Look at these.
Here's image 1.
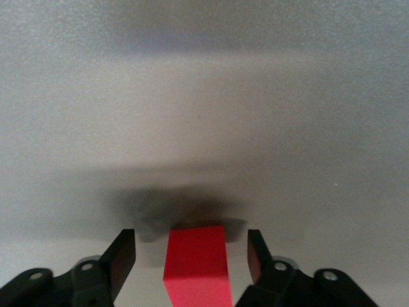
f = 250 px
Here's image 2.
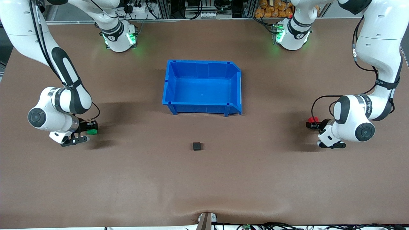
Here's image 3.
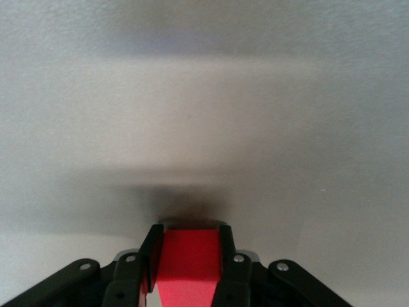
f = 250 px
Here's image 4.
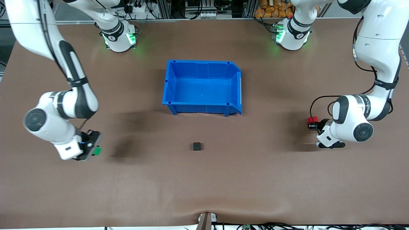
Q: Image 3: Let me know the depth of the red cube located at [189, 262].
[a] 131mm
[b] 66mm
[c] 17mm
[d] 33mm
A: a
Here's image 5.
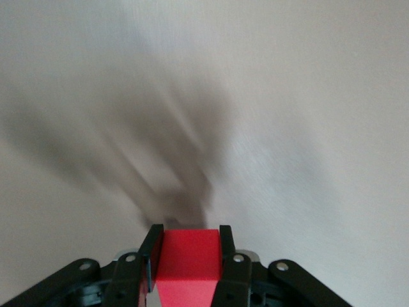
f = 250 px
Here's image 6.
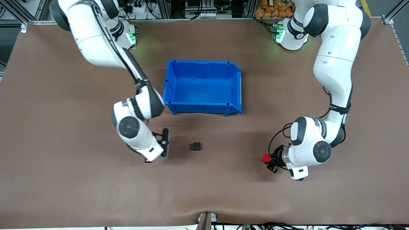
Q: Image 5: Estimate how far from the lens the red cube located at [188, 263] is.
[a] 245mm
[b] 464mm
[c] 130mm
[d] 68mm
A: c
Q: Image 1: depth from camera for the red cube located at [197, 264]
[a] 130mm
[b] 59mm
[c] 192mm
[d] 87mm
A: a
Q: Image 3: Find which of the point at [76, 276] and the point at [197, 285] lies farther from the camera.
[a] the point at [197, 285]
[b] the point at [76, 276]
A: a
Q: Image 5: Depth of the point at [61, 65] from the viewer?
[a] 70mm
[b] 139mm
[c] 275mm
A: b
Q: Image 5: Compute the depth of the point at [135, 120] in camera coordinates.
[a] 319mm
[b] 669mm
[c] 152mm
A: c
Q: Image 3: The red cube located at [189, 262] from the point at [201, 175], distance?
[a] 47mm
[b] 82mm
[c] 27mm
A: a
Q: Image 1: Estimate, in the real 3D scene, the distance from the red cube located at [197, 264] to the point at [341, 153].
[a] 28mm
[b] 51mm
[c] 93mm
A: c
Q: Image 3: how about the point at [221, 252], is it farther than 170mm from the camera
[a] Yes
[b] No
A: b
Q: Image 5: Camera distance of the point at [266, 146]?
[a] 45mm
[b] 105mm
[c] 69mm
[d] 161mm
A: d
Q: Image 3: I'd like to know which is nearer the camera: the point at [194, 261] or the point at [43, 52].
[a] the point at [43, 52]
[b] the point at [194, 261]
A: a
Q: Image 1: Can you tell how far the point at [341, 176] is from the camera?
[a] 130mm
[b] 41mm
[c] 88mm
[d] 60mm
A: a
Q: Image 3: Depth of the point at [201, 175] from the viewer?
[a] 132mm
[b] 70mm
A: a
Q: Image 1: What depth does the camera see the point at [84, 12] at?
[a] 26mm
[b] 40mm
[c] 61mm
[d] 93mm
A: d
